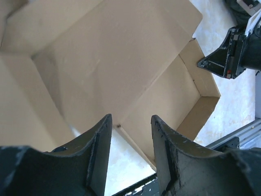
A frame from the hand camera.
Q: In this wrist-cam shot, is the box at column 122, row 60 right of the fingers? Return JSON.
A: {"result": false}
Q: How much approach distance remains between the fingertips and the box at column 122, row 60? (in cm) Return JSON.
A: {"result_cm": 15.5}
